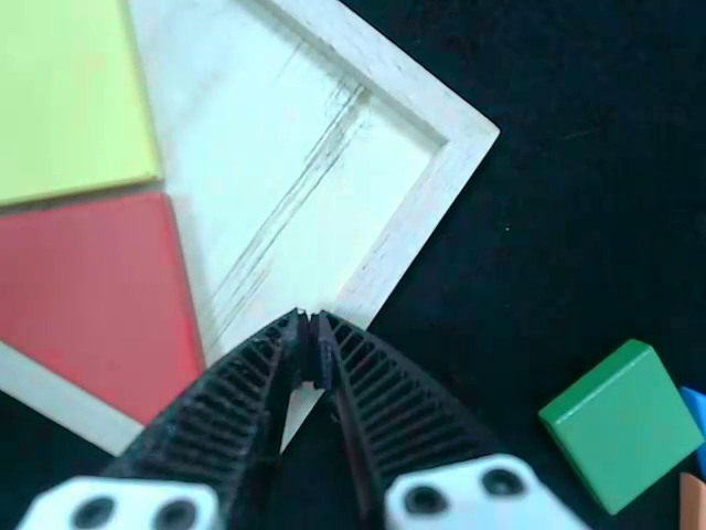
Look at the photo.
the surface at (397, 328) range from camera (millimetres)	136
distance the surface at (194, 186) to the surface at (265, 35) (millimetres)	41
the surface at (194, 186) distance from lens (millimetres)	126
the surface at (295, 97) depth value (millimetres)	127
